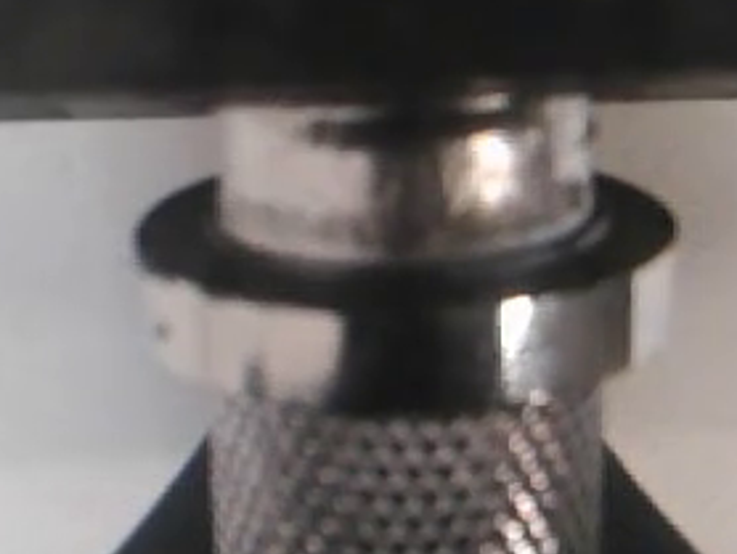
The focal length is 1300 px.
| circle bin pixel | No circle bin in this image. |
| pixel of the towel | Not in this picture. |
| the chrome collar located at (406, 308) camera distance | 7.3 cm. |
